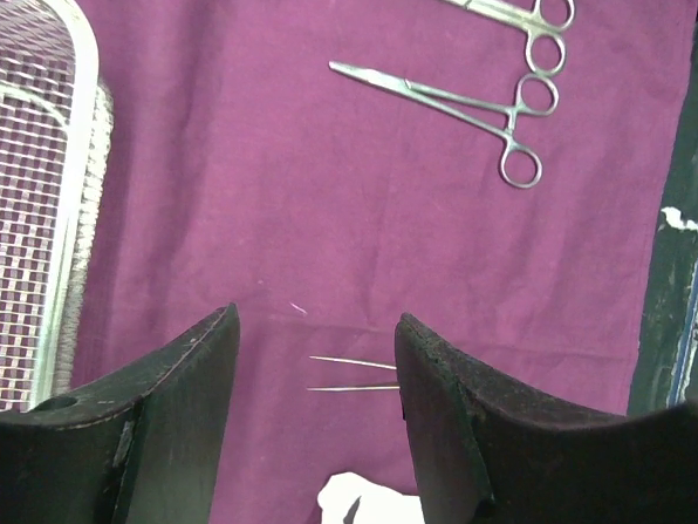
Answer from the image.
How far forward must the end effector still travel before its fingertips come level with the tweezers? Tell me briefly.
Roughly 3.9 cm ahead of the tips.
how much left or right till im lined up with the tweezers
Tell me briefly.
Should be 0.7 cm to the right.
